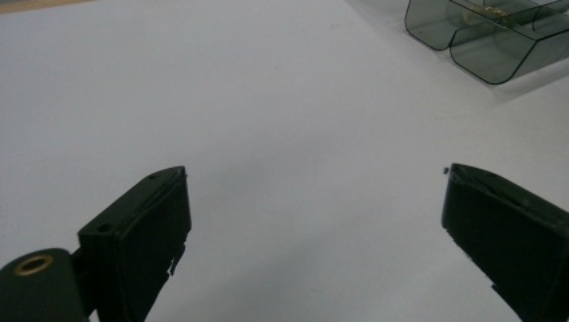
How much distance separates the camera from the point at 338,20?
1.027ft

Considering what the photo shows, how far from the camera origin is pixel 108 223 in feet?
0.201

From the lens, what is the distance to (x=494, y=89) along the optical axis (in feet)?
0.787

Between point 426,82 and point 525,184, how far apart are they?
10.8 cm

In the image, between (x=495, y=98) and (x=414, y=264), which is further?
(x=495, y=98)

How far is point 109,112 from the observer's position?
0.218 meters

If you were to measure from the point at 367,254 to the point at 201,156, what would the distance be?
0.117 metres

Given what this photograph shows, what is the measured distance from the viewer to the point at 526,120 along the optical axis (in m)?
0.216

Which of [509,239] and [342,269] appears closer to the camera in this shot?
[509,239]

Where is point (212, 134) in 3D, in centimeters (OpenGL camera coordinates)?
(-5.0, 1.8, -20.3)

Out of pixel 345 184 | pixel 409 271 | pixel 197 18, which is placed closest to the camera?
pixel 409 271

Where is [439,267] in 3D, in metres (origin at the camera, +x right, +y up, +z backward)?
(0.078, -0.054, -0.146)

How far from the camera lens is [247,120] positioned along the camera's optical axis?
21.3cm

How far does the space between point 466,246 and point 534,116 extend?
202 millimetres

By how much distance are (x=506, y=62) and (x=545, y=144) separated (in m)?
0.072

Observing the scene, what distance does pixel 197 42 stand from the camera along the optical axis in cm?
28.2

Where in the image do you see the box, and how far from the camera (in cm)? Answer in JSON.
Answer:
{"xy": [483, 40], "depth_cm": 23.7}

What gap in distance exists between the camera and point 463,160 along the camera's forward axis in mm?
190
